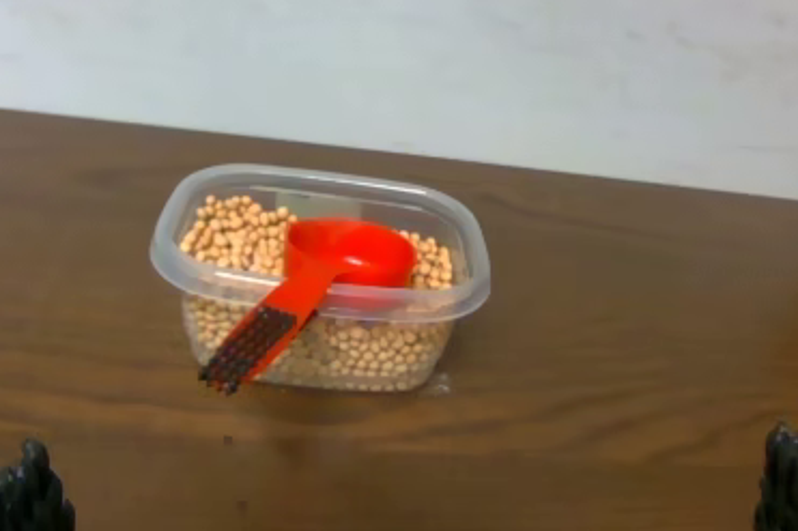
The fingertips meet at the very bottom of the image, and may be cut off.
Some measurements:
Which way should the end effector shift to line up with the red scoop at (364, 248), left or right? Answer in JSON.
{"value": "left"}
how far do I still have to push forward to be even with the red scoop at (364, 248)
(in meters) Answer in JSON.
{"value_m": 0.256}
